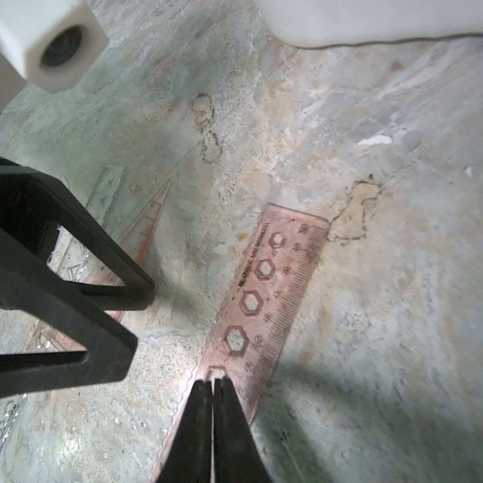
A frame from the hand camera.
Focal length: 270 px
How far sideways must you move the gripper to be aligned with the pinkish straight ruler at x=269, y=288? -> right 2.5 cm
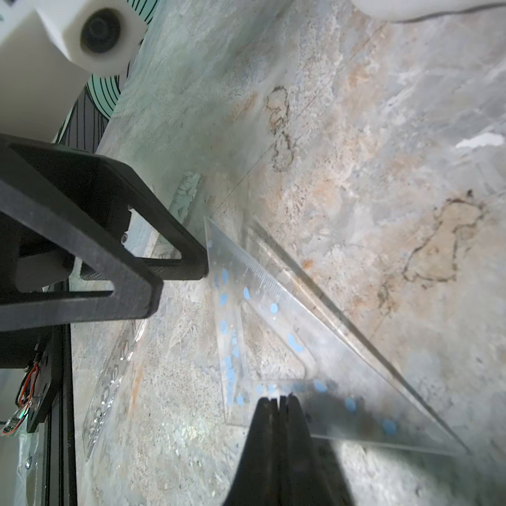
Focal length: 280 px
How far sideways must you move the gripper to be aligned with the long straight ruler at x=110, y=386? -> left 12.1 cm
